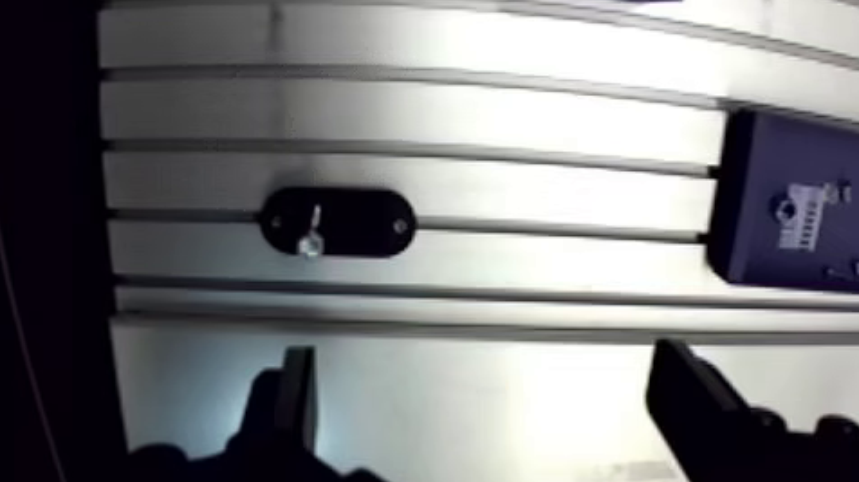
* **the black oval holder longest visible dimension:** 106 mm.
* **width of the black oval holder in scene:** 44 mm.
